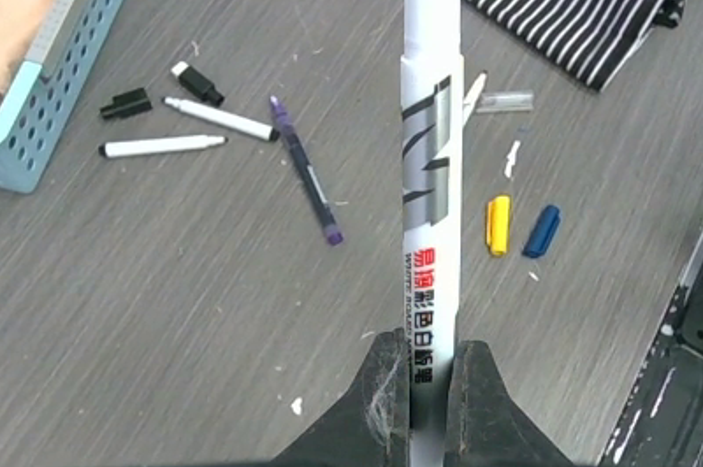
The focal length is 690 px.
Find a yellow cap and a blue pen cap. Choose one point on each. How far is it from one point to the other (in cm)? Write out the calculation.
Yellow cap: at (500, 208), depth: about 48.8 cm
Blue pen cap: at (547, 222), depth: about 49.1 cm
Gap across the image: about 3.5 cm
Depth gap = 49.1 - 48.8 = 0.3 cm
Distance = sqrt(gap across the image^2 + depth gap^2) = sqrt(3.5^2 + 0.3^2) = 3.5 cm
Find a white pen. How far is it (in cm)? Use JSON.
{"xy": [253, 129], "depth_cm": 48.3}
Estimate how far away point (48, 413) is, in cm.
41.7
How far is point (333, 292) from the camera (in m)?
0.464
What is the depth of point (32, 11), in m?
0.421
